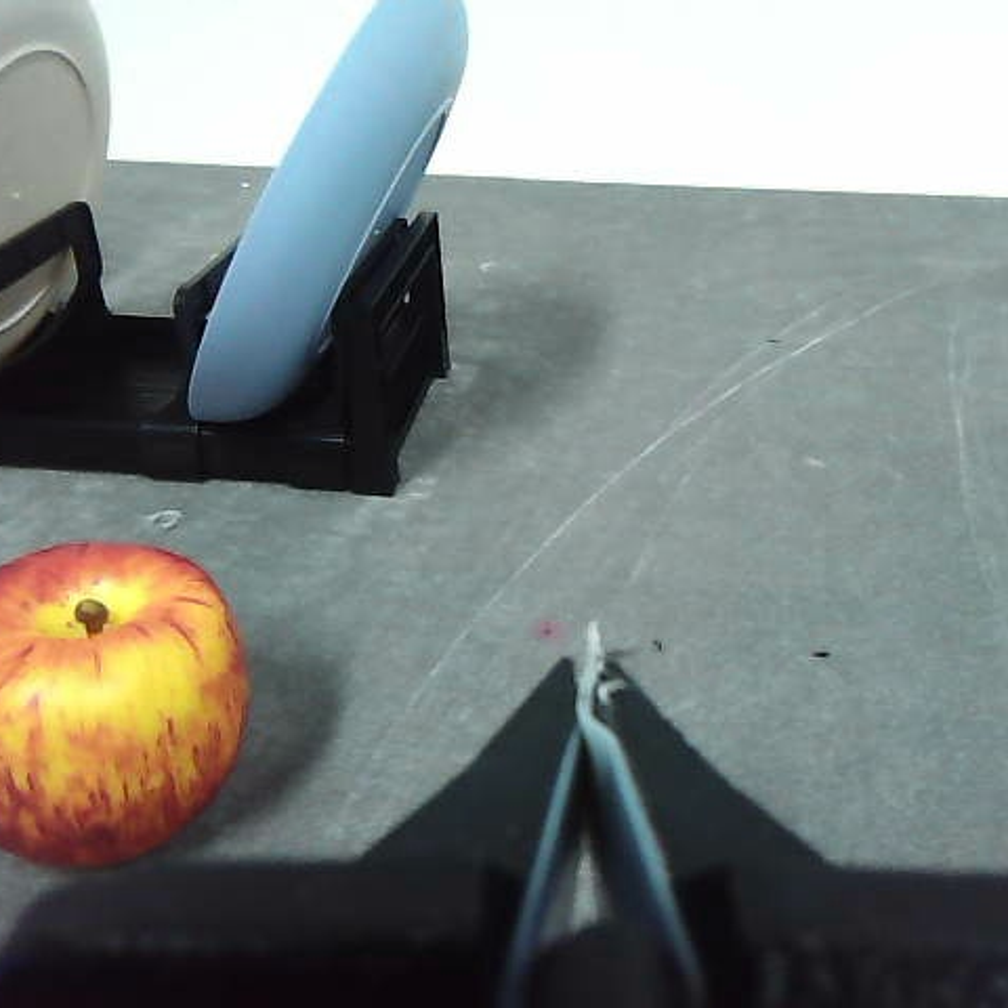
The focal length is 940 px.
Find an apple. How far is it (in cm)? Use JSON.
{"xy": [85, 691], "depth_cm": 20.3}
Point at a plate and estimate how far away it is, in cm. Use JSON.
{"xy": [347, 177], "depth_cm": 29.4}
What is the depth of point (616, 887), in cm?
9.9
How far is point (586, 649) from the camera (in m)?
0.304
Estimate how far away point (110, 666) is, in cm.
20.8
